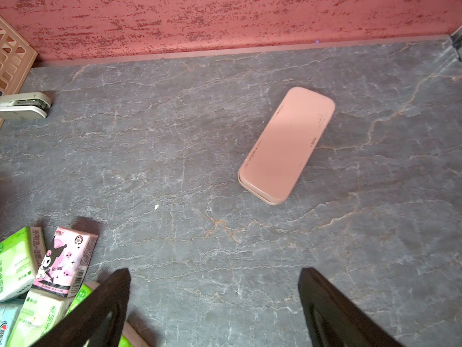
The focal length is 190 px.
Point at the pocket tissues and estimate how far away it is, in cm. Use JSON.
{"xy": [58, 264], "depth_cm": 25.3}
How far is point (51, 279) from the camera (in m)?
0.25
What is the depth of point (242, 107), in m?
0.33
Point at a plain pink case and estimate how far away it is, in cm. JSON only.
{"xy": [287, 144], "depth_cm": 26.1}
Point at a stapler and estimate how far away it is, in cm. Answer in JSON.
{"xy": [23, 104], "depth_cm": 37.3}
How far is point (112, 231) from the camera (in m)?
0.29
